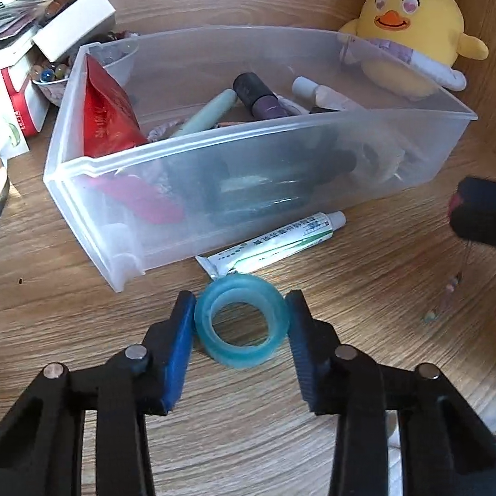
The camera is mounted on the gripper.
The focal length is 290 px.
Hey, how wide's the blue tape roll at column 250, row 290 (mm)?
38 mm
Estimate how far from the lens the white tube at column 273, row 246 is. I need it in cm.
13.9 cm
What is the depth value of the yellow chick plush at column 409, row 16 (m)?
0.216 m
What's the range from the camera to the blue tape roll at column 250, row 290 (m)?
0.120 m
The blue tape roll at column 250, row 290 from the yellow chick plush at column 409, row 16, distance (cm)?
34.3 cm
